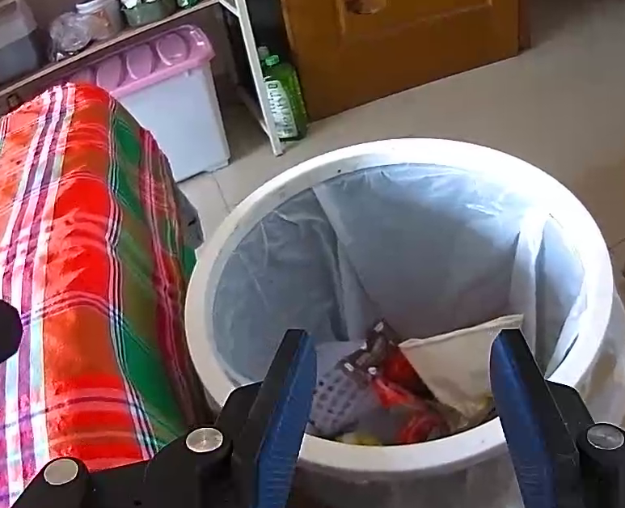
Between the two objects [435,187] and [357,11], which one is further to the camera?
[357,11]

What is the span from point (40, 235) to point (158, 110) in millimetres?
903

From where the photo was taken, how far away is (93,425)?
18.7cm

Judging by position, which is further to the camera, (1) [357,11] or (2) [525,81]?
(2) [525,81]

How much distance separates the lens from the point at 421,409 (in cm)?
34.1

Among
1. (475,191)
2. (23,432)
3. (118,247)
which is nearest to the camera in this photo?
(23,432)

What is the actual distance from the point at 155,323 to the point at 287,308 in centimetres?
11.2

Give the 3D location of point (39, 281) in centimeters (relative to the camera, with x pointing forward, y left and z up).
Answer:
(25.5, 15.8, -1.8)

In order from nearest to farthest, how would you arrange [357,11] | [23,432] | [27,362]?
[23,432] < [27,362] < [357,11]

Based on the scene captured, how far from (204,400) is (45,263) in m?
0.131

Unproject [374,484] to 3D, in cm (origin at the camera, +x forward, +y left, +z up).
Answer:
(21.6, -2.6, -10.9)

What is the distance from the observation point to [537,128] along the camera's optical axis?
117.1cm

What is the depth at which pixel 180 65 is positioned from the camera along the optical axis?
1.060 m

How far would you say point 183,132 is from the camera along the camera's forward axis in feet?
3.855

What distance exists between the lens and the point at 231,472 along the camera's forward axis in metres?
0.078

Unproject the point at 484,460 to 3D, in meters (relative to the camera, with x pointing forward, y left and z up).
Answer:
(0.188, -0.069, -0.088)

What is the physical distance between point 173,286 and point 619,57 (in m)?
1.723

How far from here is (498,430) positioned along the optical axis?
18.8 centimetres

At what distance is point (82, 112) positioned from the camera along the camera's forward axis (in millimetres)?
442

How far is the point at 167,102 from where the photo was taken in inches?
43.56

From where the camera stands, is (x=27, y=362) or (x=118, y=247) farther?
(x=118, y=247)

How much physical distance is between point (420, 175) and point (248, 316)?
0.159 metres

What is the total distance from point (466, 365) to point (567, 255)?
110mm
